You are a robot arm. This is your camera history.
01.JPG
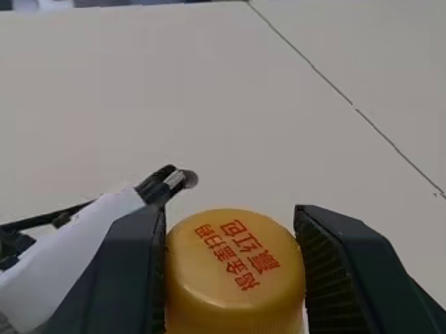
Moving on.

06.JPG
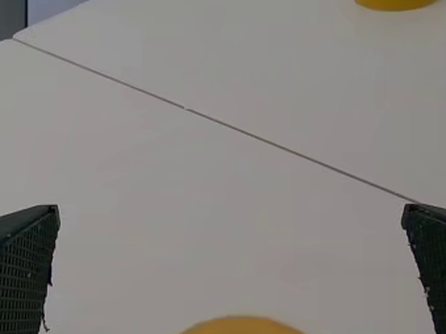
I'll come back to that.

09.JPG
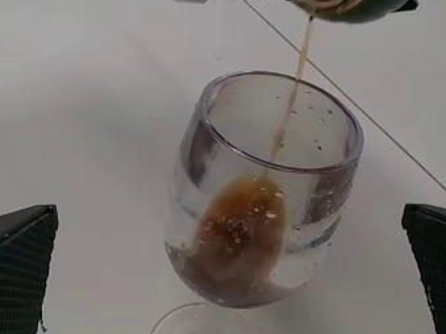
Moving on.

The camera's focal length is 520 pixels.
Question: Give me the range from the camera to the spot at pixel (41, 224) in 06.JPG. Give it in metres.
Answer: 0.091 m

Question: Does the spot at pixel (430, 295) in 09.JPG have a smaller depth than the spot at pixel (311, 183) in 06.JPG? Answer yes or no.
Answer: yes

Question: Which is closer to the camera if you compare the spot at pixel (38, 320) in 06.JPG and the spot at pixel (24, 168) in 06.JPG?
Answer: the spot at pixel (38, 320) in 06.JPG

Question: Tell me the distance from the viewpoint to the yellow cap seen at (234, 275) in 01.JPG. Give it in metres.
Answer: 0.086 m

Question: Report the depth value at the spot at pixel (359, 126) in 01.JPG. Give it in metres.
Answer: 0.452 m

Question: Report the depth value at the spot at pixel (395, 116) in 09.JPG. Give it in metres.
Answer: 0.466 m

